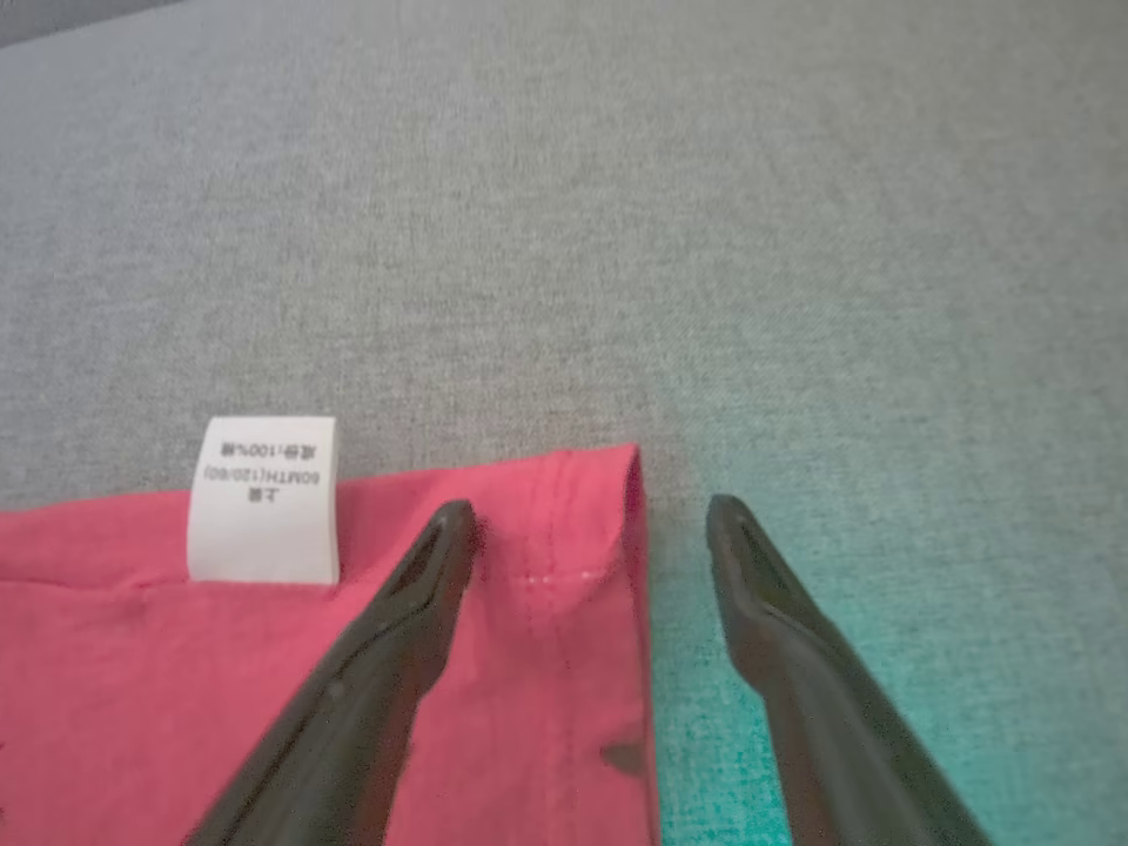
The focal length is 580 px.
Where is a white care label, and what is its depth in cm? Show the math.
Pixel: (264, 474)
Edges: (263, 417), (263, 581)
Size in pixels = 581 - 417 = 164 px
Actual size ≈ 3.1 cm
Depth = focal length * actual size / size in pixels = 580 * 3.1 / 164 = 11.0 cm
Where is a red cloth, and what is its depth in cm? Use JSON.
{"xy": [60, 689], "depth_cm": 10.5}
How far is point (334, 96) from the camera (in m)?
0.172
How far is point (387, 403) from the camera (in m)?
0.127
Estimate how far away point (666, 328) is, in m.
0.131
